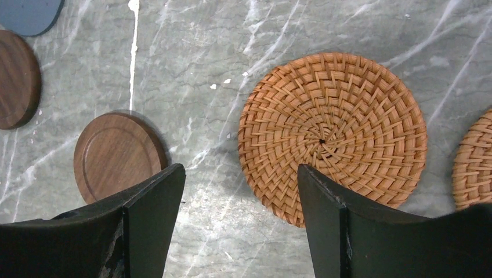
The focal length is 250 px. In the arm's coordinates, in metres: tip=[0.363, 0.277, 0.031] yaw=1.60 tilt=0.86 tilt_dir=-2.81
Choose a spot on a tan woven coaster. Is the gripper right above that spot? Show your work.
Tan woven coaster: at (332, 118)
Where the gripper would land: (249, 165)
Gap right in the picture ≈ 0.051 m
Gap up in the picture ≈ 0.030 m
Picture right, in the arm's axes = (cos(yaw), sin(yaw)) = (cos(1.60), sin(1.60)) = (-0.029, 1.000)
Picture up, in the arm's axes = (-sin(yaw), cos(yaw)) = (-1.000, -0.029)
Move = gap right × picture right + gap up × picture up = 0.051 × (-0.029, 1.000) + 0.030 × (-1.000, -0.029) = (-0.031, 0.050) m
New position = tip + move = (0.363, 0.277) + (-0.031, 0.050) = (0.332, 0.327) m
Distance to move = √((-0.031)² + 0.050²) = 0.059 m
Lined up (within 0.02 m)? 0.059 ≥ 0.02, so no
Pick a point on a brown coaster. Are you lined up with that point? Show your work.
Brown coaster: at (120, 153)
Where the gripper would land: (249, 165)
Gap right in the picture ≈ -0.105 m
Gap up in the picture ≈ 0.003 m
Picture right, in the arm's axes = (cos(yaw), sin(yaw)) = (cos(1.60), sin(1.60)) = (-0.029, 1.000)
Picture up, in the arm's axes = (-sin(yaw), cos(yaw)) = (-1.000, -0.029)
Move = gap right × picture right + gap up × picture up = -0.105 × (-0.029, 1.000) + 0.003 × (-1.000, -0.029) = (0.000, -0.105) m
New position = tip + move = (0.363, 0.277) + (0.000, -0.105) = (0.363, 0.172) m
Distance to move = √(0.000² + (-0.105)²) = 0.105 m
Lined up (within 0.02 m)? 0.105 ≥ 0.02, so no
